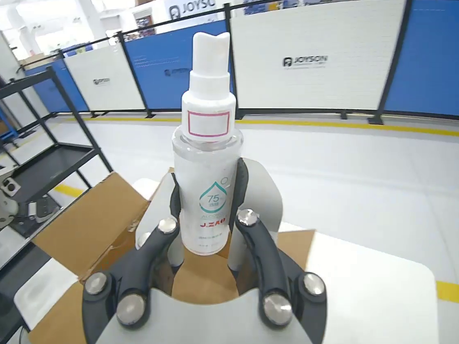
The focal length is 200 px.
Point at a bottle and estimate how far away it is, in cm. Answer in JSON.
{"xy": [208, 143], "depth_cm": 9.1}
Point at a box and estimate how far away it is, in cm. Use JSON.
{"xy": [93, 232], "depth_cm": 43.8}
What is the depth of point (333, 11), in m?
1.568
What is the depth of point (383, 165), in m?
1.502
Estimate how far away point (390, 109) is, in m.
1.842
